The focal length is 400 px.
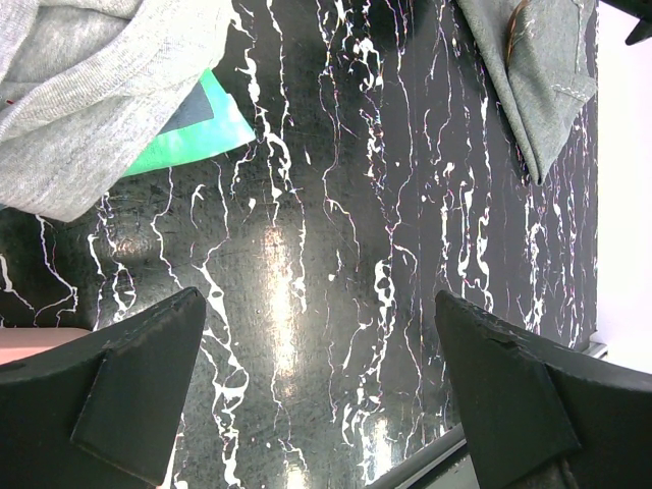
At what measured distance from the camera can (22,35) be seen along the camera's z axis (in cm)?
14.6

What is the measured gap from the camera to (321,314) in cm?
31.5

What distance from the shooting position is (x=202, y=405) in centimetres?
25.6

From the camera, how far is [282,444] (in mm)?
297

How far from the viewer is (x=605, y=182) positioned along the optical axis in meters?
0.722

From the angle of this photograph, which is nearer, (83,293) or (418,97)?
(83,293)

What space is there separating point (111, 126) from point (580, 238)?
2.338 feet

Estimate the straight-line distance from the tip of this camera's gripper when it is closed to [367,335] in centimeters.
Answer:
21.1

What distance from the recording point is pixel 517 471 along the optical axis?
0.291 feet

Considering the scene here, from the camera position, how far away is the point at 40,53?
0.512ft

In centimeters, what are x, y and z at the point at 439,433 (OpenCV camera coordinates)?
(12.1, 20.0, 42.5)

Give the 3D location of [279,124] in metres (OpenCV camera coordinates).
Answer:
(-0.034, -0.088, 0.284)

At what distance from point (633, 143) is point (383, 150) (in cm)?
60.1

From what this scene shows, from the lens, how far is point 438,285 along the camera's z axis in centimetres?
41.3

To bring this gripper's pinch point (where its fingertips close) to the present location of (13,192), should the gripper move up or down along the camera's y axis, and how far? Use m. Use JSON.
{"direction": "up", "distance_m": 0.042}

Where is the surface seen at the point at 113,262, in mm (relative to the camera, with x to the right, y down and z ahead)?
(-119, 8, 220)

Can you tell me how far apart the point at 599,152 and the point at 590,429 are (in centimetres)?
78.9

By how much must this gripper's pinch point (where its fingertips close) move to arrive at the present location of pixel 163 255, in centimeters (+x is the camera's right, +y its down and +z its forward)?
(-9.6, -1.5, 8.8)

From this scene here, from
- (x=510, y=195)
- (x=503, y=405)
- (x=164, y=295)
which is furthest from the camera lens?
(x=510, y=195)

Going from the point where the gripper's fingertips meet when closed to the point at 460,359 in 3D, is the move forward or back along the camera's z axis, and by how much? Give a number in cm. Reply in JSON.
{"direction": "back", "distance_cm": 2.6}

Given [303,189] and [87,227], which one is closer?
[87,227]

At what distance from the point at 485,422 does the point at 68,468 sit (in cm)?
9.6

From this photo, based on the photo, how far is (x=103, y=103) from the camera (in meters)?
0.170

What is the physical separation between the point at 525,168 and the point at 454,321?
47.3cm

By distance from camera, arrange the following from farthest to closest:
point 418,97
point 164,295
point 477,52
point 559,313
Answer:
1. point 559,313
2. point 477,52
3. point 418,97
4. point 164,295

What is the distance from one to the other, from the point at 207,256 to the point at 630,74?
802mm

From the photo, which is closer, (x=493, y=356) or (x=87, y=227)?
(x=493, y=356)
